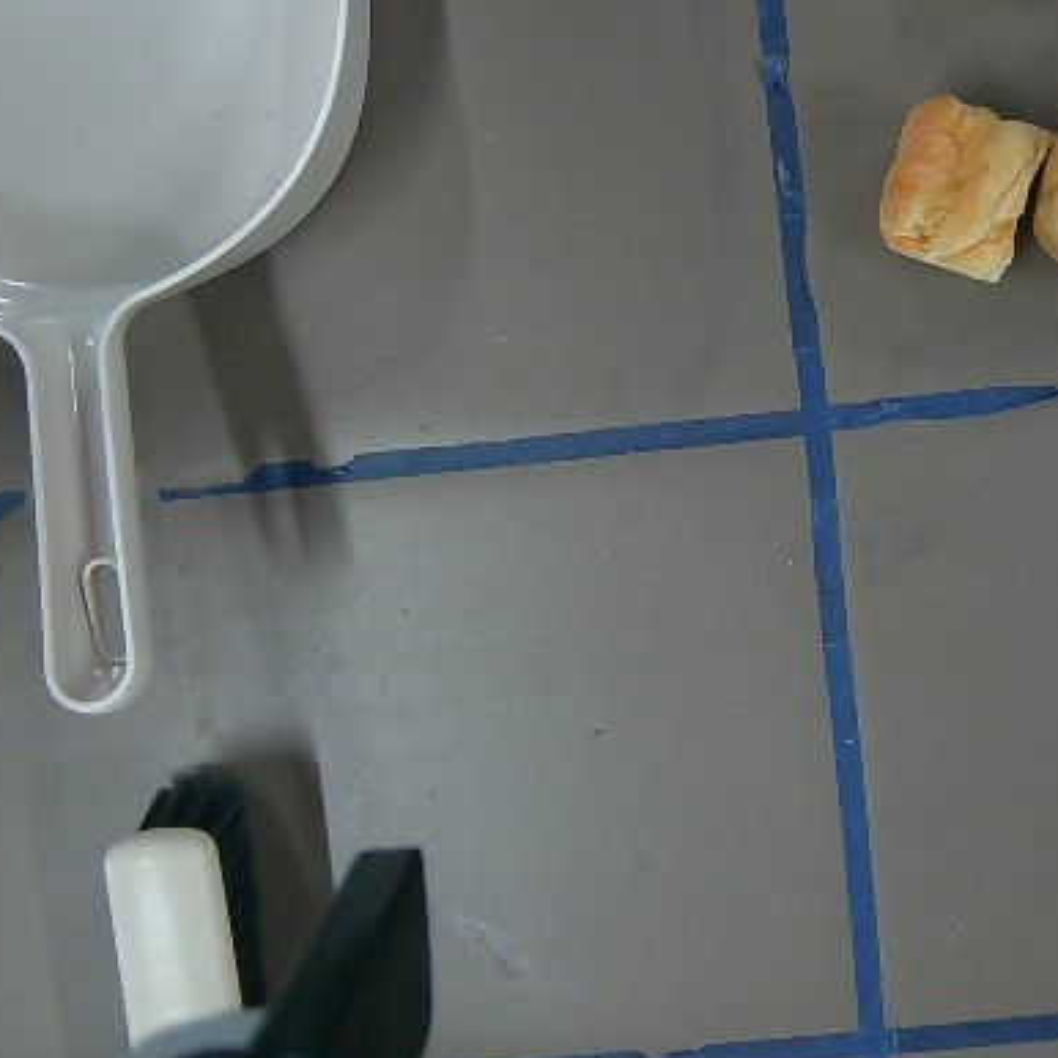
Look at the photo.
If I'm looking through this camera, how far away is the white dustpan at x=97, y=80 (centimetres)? about 47.3 cm
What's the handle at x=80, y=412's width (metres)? about 0.032 m
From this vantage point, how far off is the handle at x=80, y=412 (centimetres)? about 41.2 cm
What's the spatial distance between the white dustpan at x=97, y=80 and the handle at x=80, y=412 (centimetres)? about 14.0 cm
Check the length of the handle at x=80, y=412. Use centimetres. about 12.5 cm
